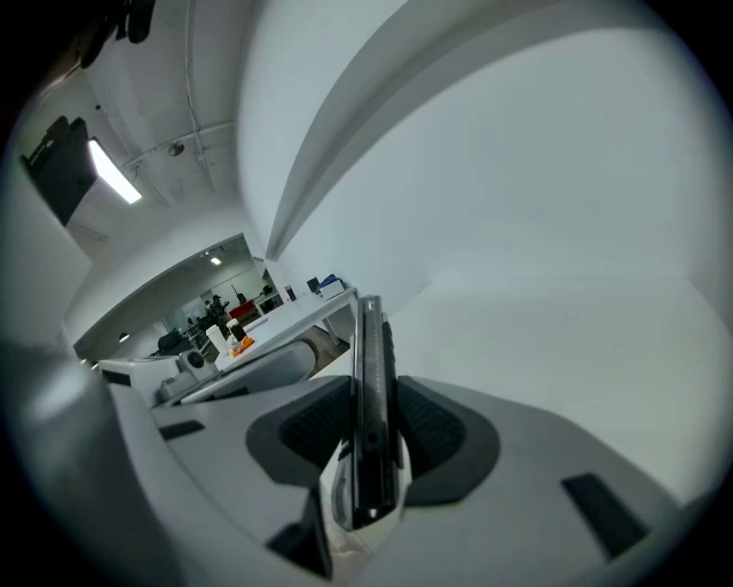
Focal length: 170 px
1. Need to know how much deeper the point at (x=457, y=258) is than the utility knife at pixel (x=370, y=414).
approximately 16.6 inches
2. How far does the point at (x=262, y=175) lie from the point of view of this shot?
approximately 43.7 inches
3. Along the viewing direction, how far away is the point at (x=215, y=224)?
approximately 104.8 inches
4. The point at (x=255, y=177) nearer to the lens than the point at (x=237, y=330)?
nope
